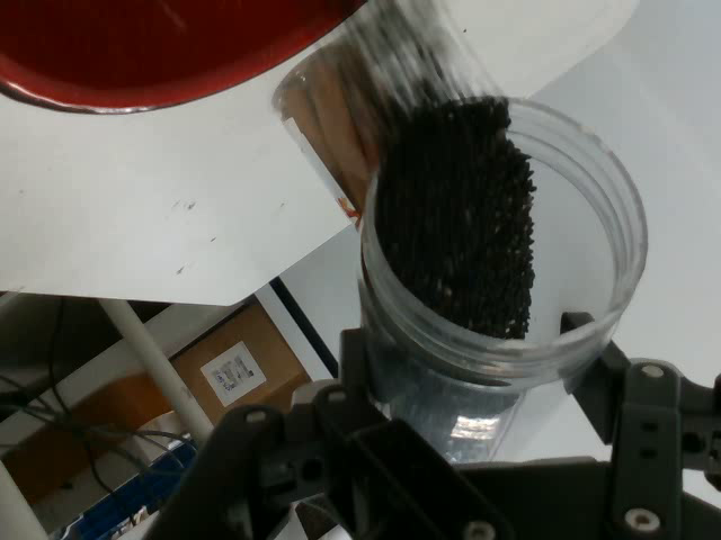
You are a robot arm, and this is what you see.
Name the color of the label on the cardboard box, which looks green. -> It's white, not green.
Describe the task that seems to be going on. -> A robotic gripper seems to be pouring or tipping small dark granules in a clear container.
distance camera the red bowl at x=158, y=51 -> Its depth is about 20.0 cm.
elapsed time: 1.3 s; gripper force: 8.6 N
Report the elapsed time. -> 1.3 s
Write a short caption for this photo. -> Dark granules tumbling into a clear jar
